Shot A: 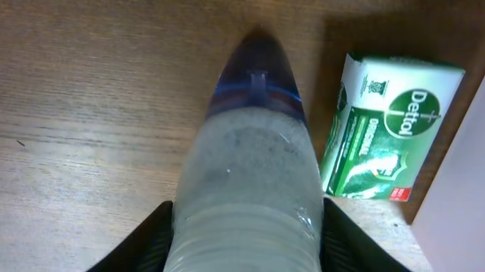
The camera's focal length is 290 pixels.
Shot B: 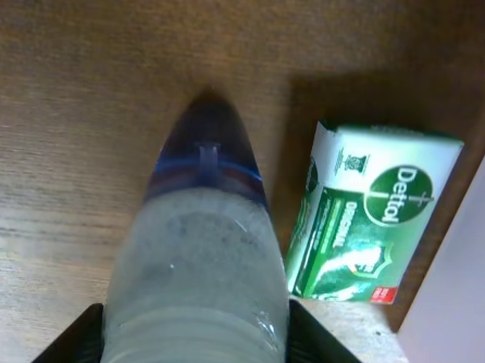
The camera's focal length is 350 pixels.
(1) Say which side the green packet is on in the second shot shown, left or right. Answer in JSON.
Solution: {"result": "right"}
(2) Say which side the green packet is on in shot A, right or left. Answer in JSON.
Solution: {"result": "right"}
